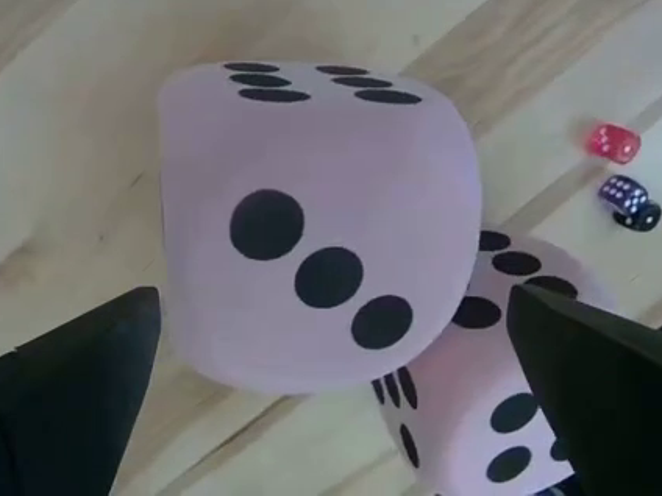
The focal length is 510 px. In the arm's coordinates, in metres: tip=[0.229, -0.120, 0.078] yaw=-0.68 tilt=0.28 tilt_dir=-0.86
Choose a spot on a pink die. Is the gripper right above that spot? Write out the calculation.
Pink die: at (320, 175)
Going straight down, the gripper lands at: (323, 280)
Error right in the image ≈ -0.001 m
Error up in the image ≈ 0.027 m
Image right, in the arm's axes = (cos(yaw), sin(yaw)) = (cos(-0.68), sin(-0.68)) = (0.778, -0.629)
Image up, in the arm's axes = (-sin(yaw), cos(yaw)) = (0.629, 0.778)
Move = error right × image right + error up × image up = -0.001 × (0.778, -0.629) + 0.027 × (0.629, 0.778) = (0.016, 0.022) m
Target = tip + move = (0.229, -0.120) + (0.016, 0.022) = (0.245, -0.098) m
Length of the move = √(0.016² + 0.022²) = 0.027 m
Lined up (within 0.02 m)? 0.027 ≥ 0.02, so no
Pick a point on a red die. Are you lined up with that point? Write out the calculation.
Red die: at (612, 142)
Going straight down, the gripper lands at: (323, 280)
Error right in the image ≈ 0.154 m
Error up in the image ≈ 0.006 m
Image right, in the arm's axes = (cos(yaw), sin(yaw)) = (cos(-0.68), sin(-0.68)) = (0.778, -0.629)
Image up, in the arm's axes = (-sin(yaw), cos(yaw)) = (0.629, 0.778)
Move = error right × image right + error up × image up = 0.154 × (0.778, -0.629) + 0.006 × (0.629, 0.778) = (0.124, -0.092) m
Target = tip + move = (0.229, -0.120) + (0.124, -0.092) = (0.353, -0.212) m
Length of the move = √(0.124² + (-0.092)²) = 0.154 m
Lined up (within 0.02 m)? 0.154 ≥ 0.02, so no
